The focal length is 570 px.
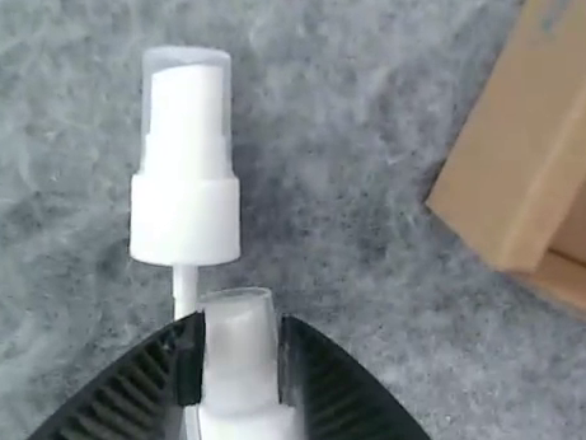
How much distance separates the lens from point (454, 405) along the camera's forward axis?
14.0 cm

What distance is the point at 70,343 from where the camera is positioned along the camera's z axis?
141 millimetres

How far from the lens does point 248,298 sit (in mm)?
124

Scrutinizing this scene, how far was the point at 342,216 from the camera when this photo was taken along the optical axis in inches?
5.18

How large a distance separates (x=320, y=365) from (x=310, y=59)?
0.212 feet

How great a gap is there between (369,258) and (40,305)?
0.082m

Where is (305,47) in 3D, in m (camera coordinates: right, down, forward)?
(0.003, -0.037, 0.124)

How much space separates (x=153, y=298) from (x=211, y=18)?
66 mm

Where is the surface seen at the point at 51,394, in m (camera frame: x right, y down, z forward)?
(-0.062, 0.045, 0.144)

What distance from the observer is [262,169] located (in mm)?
130

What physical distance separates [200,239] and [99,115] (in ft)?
0.129

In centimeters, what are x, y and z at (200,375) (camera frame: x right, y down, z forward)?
(-2.0, 3.3, 11.9)

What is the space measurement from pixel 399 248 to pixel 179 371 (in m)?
0.056

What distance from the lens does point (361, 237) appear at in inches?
5.22

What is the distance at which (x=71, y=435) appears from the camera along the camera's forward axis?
90 millimetres

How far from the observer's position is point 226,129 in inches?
4.81

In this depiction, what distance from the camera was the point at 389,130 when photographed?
0.418ft

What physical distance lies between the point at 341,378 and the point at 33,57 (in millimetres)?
96
